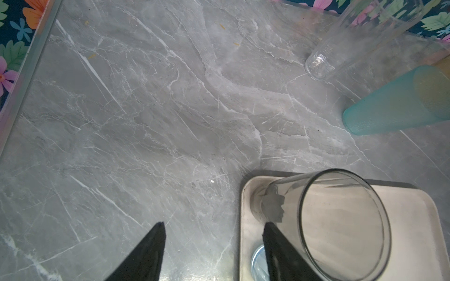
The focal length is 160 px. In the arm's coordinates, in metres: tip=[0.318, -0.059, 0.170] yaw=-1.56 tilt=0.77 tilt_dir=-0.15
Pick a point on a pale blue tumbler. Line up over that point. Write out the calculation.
Pale blue tumbler: at (402, 113)
Going straight down, the gripper lands at: (199, 208)
Gap right in the picture ≈ 0.289 m
Gap up in the picture ≈ 0.124 m
Picture right, in the arm's axes = (cos(yaw), sin(yaw)) = (cos(-1.56), sin(-1.56)) = (0.011, -1.000)
Picture up, in the arm's axes = (-sin(yaw), cos(yaw)) = (1.000, 0.011)
Move = gap right · picture right + gap up · picture up = 0.289 · (0.011, -1.000) + 0.124 · (1.000, 0.011) = (0.127, -0.288) m
Goal = tip + move = (0.318, -0.059) + (0.127, -0.288) = (0.445, -0.347) m
Length of the move = √(0.127² + (-0.288)²) = 0.315 m
Lined up before the move (within 0.02 m)? 0.315 ≥ 0.02, so no
